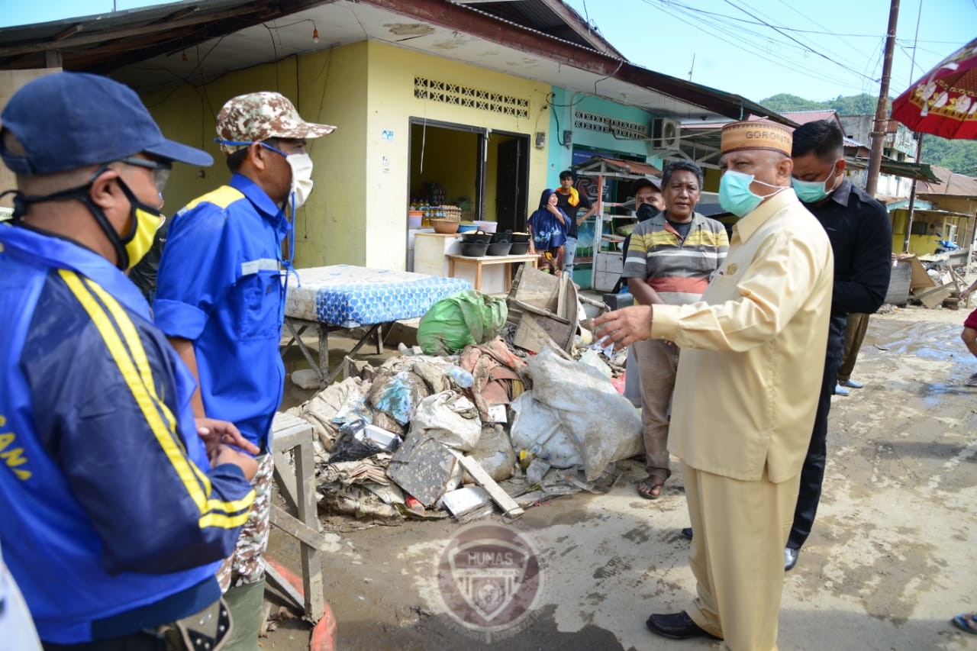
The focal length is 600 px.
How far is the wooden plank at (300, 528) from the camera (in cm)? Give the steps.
Opposite edges: (271, 513), (323, 544)
True size ~ 23.3 cm
Size in the image = sqrt((323 - 271)**2 + (544 - 513)**2) = 61 px
Distance = focal length * true size / size in the image = 600 * 23.3 / 61 = 229.2 cm
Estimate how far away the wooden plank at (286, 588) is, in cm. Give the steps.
Opposite edges: (265, 560), (304, 609)
True size ~ 26.1 cm
Size in the image = sqrt((304 - 265)**2 + (609 - 560)**2) = 63 px
Distance = focal length * true size / size in the image = 600 * 26.1 / 63 = 248.6 cm
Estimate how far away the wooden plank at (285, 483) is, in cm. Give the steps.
Opposite edges: (290, 450), (295, 516)
True size ~ 27.4 cm
Size in the image = sqrt((295 - 290)**2 + (516 - 450)**2) = 66 px
Distance = focal length * true size / size in the image = 600 * 27.4 / 66 = 249.1 cm
